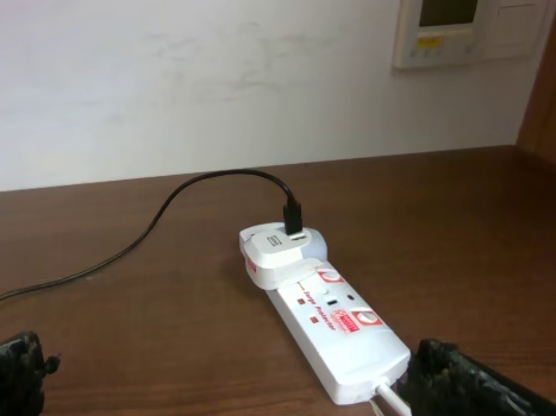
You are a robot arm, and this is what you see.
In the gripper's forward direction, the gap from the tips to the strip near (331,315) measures 16.5 cm.
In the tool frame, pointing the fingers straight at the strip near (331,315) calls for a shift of 7.5 cm to the right and 12.3 cm down.
